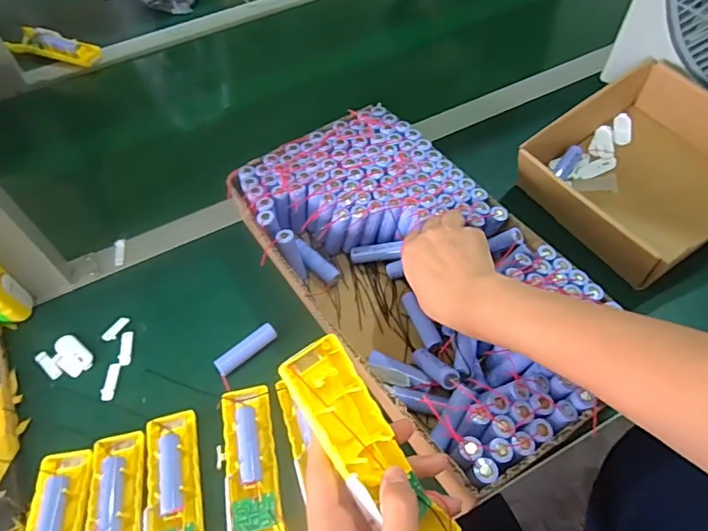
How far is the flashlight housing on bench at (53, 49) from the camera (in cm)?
86.1
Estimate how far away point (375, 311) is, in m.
0.489
